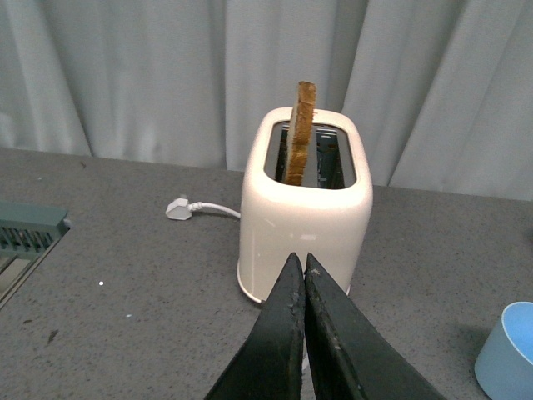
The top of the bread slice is 23.8 centimeters above the table.
